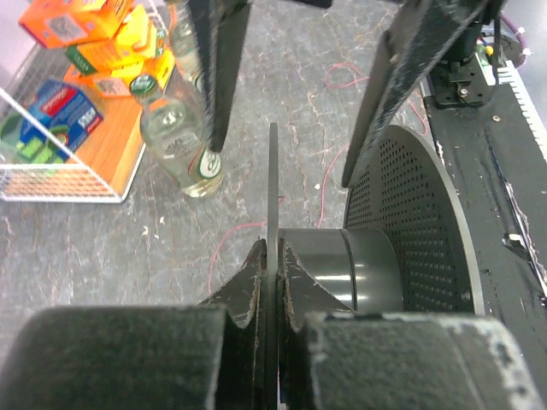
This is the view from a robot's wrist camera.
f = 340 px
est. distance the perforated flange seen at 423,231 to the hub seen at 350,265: 4.1 cm
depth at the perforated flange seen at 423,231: 14.3 cm
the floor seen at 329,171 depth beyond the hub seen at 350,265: 26.0 cm
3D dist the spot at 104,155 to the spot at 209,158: 20.1 cm
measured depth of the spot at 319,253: 17.1 cm
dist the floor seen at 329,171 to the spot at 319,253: 27.0 cm
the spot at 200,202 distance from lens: 43.6 cm
